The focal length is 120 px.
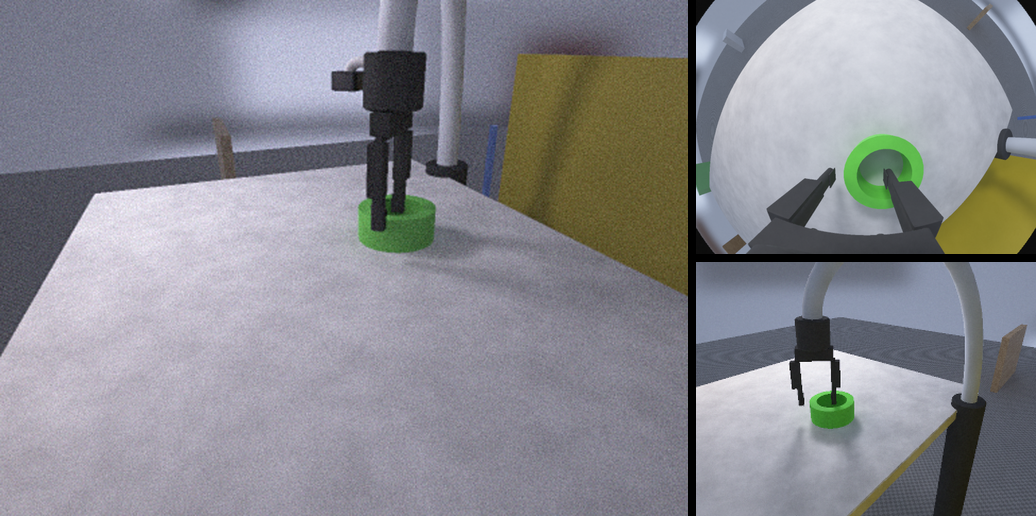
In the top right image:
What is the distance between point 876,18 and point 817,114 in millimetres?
259

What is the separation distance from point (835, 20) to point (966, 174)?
0.47 meters

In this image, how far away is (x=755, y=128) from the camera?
0.21 m

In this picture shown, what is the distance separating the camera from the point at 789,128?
0.21 meters

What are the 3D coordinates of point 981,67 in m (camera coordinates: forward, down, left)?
(0.199, -0.163, -0.314)

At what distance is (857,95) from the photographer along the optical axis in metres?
0.20

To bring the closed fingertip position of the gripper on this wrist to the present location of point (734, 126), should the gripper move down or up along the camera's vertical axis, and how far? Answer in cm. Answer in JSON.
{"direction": "up", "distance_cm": 6.8}

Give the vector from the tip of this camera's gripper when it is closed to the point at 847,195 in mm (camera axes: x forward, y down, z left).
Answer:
(39, 59, 24)

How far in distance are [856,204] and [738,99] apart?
0.42m

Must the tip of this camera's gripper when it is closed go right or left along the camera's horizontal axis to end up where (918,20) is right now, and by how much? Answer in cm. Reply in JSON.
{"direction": "right", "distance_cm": 14.0}

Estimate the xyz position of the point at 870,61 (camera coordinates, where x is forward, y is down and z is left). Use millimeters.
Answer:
(206, -122, -8)

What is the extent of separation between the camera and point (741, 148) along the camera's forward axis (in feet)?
0.69

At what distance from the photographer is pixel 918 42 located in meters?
0.20

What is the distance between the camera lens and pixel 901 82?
0.20m

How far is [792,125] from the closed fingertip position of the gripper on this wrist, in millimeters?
155

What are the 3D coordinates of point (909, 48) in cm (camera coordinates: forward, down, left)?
(20.5, -16.0, -8.9)

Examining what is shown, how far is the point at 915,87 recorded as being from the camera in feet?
0.67

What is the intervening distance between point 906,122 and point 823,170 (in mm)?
169

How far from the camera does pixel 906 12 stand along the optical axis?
208mm

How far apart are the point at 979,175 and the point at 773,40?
65.7 centimetres

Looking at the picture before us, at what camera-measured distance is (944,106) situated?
0.658ft

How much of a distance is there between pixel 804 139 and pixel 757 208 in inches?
12.12
